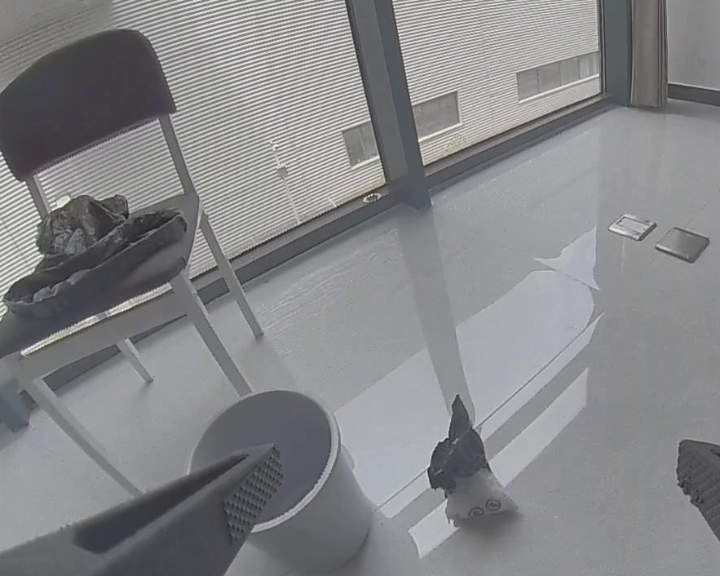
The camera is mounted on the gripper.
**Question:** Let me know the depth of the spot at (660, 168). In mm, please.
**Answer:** Roughly 1293 mm

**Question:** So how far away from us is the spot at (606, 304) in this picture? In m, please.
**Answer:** Roughly 0.878 m

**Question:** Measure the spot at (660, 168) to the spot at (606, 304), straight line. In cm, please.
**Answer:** Roughly 85.8 cm

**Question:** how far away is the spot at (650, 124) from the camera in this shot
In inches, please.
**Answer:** Roughly 64.3 in

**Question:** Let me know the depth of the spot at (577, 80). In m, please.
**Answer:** Roughly 1.852 m

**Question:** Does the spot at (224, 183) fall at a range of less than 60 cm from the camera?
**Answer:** Nope

